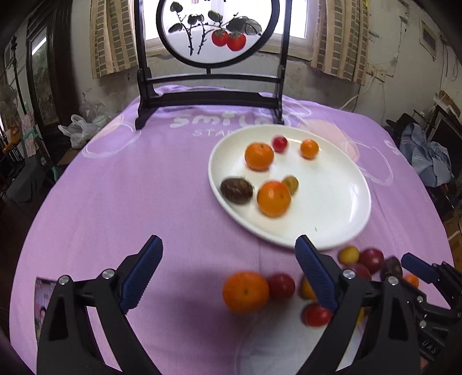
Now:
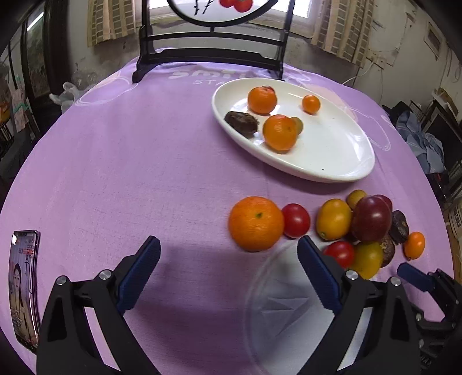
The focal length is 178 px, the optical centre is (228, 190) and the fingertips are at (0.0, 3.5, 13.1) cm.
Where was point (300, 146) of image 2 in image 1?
[295, 205]
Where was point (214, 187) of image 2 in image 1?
[213, 257]
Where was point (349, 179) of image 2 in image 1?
[341, 241]
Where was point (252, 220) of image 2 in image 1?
[240, 296]
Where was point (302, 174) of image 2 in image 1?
[291, 247]
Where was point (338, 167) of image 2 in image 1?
[332, 224]
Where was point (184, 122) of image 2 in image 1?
[185, 185]
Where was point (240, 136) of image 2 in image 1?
[233, 210]
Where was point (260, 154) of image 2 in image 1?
[251, 231]
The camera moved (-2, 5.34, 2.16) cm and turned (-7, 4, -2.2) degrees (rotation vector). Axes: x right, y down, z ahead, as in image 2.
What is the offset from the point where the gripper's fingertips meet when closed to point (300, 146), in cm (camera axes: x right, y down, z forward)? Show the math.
In image 1: (295, 205)
Lens distortion: too large to triangulate
Depth ≈ 21.7 cm
Right of the camera ≈ 9.6 cm
Down from the camera ≈ -5.8 cm
From the fingertips = (right, down, depth) - fingertips = (9.6, -5.8, 21.7) - (0.0, 3.5, 13.1) = (9.6, -9.3, 8.6) cm
Is that point where the fingertips would close? no
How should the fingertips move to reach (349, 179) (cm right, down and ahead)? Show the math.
In image 1: (341, 241)
Lens distortion: too large to triangulate
Depth ≈ 15.2 cm
Right of the camera ≈ 12.5 cm
Down from the camera ≈ -1.1 cm
From the fingertips = (right, down, depth) - fingertips = (12.5, -1.1, 15.2) - (0.0, 3.5, 13.1) = (12.5, -4.6, 2.1) cm
Is that point where the fingertips would close? no
